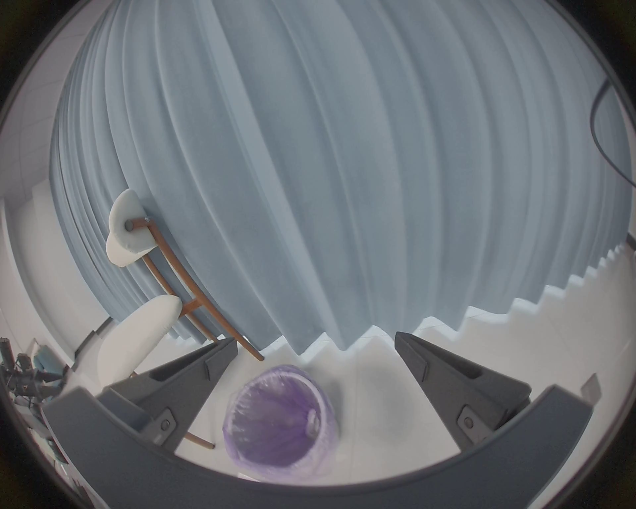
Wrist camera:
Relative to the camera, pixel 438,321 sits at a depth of 524 mm.
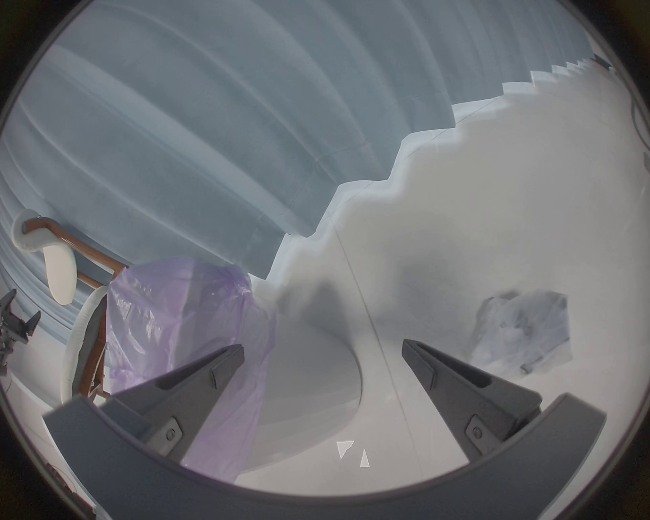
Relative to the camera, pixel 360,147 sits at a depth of 290 mm.
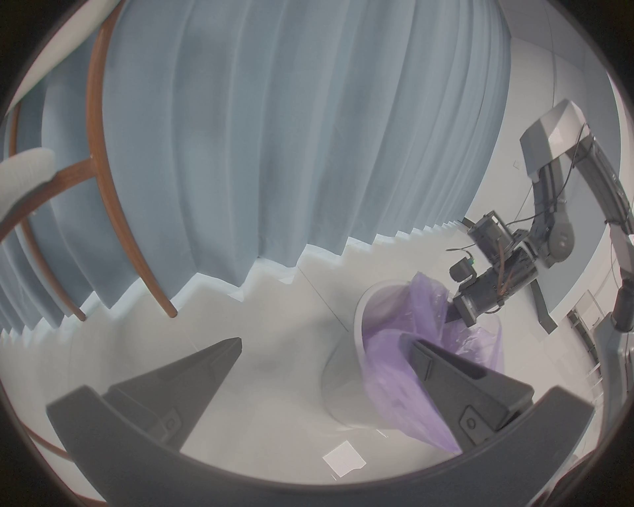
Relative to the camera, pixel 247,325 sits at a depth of 394 mm.
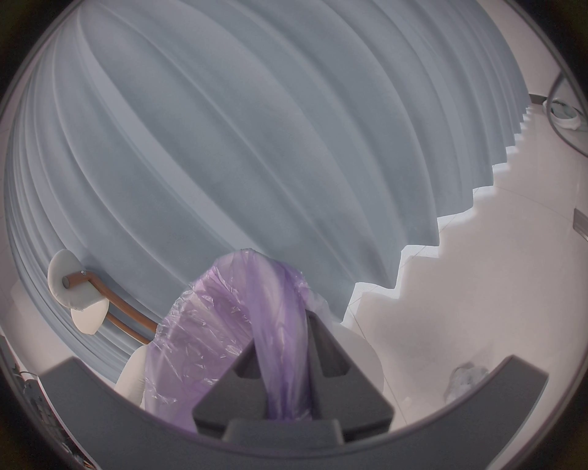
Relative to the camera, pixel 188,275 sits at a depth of 301 mm.
